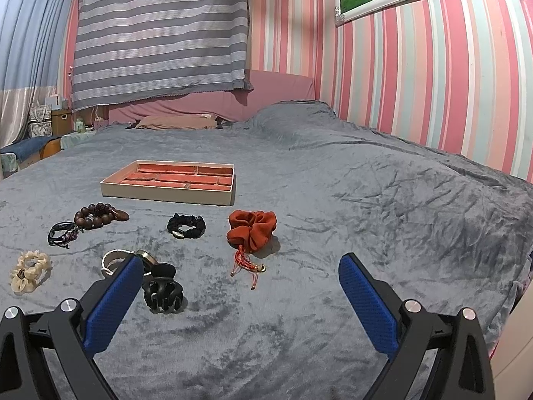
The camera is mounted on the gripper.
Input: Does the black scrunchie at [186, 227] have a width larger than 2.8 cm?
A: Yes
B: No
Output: A
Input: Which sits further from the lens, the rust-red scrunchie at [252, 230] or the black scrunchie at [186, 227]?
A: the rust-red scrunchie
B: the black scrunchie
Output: B
